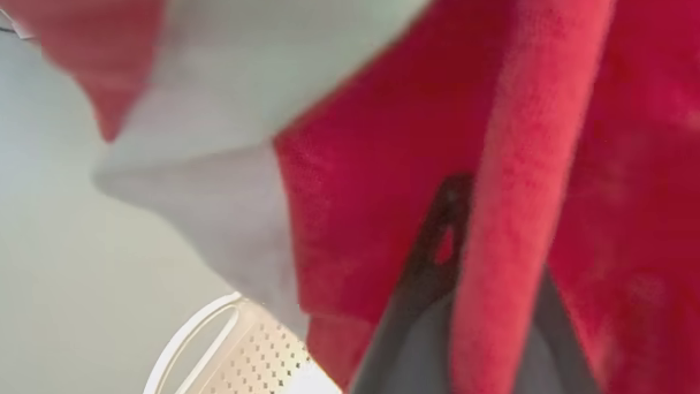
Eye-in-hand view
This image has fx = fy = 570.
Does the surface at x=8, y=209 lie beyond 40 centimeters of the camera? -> Yes.
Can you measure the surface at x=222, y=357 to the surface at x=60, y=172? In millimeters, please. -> 513
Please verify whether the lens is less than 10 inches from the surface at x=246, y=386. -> No.
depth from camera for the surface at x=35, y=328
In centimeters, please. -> 71.0
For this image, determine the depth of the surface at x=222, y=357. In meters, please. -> 0.507
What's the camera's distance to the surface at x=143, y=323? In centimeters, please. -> 69.0
